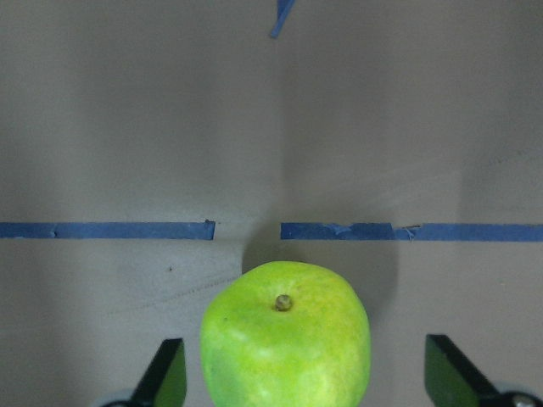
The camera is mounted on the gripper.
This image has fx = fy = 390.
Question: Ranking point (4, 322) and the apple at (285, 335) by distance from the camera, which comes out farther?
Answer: Point (4, 322).

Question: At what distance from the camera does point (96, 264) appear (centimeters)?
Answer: Approx. 23.1 cm.

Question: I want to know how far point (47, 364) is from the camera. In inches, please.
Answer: Approx. 10.1 in.

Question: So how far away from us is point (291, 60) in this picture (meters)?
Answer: Approx. 0.188 m.

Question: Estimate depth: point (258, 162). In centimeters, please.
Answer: Approx. 20.4 cm.

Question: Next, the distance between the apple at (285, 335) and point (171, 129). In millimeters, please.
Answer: Approx. 117 mm.

